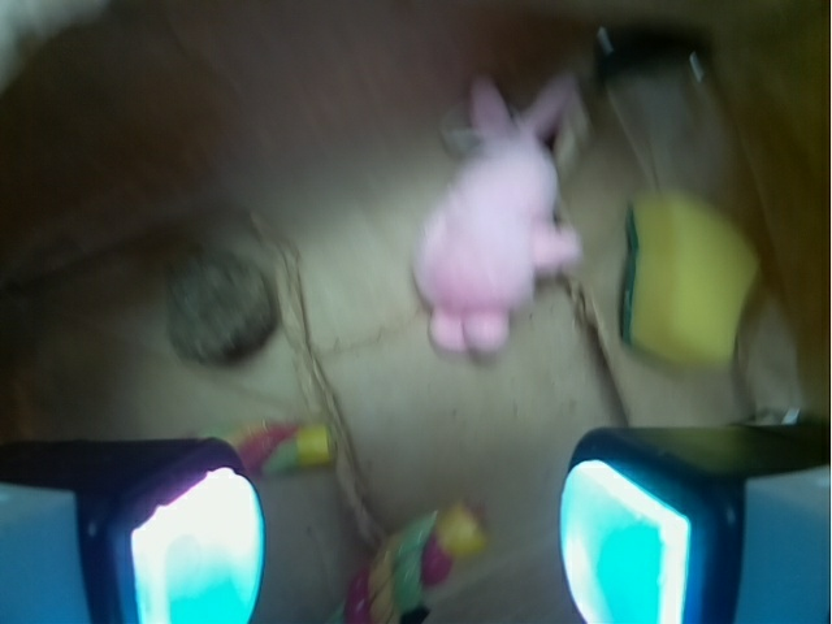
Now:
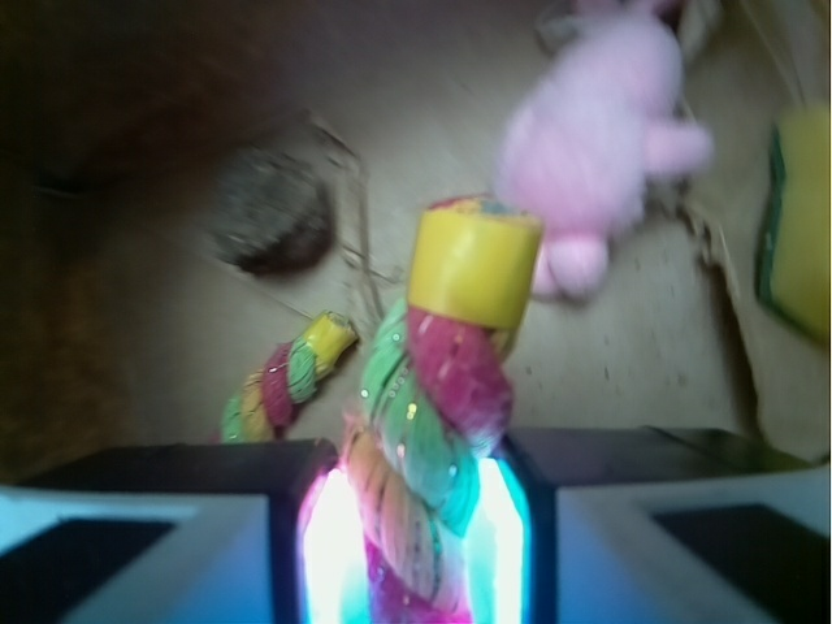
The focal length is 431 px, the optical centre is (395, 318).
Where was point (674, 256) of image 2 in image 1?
[557, 313]
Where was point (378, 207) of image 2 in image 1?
[315, 290]
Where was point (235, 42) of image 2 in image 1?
[173, 151]
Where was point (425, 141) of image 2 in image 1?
[351, 228]
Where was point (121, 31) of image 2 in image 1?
[65, 153]
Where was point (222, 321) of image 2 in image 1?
[176, 407]
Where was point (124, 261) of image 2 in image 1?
[67, 359]
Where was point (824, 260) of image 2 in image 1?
[669, 318]
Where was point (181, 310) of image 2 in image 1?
[133, 400]
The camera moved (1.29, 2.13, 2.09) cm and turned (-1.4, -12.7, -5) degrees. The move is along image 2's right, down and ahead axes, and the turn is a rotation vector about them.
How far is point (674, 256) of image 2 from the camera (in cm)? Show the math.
Same point in image 1: (557, 313)
Lens distortion: too large to triangulate
Depth: about 13.6 cm
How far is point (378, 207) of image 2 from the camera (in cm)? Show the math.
Same point in image 1: (315, 290)
Lens distortion: small
Corrected for the turn = (315, 290) rotated by (1.4, 12.7, 5) degrees = (414, 277)
Disparity in y = 277 - 207 = 70 px
Pixels from centre = 277 - 318 = -41 px
Depth = (focal length * move down - pixels from centre * move ahead) / disparity = (431 * 2.13 - (-41) * 2.09) / 70 = (918.03 - (-85.69)) / 70 = 1003.72 / 70 = 14.3 cm
